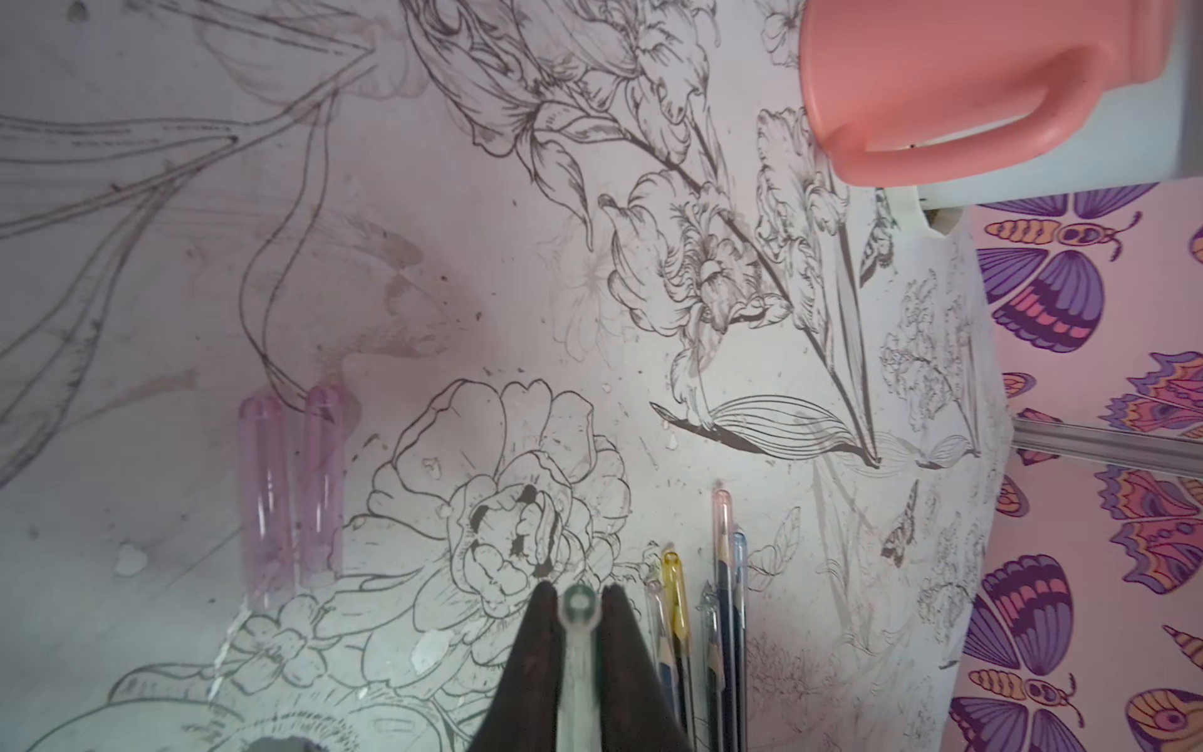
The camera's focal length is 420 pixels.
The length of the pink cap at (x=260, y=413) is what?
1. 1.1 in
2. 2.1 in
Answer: 2. 2.1 in
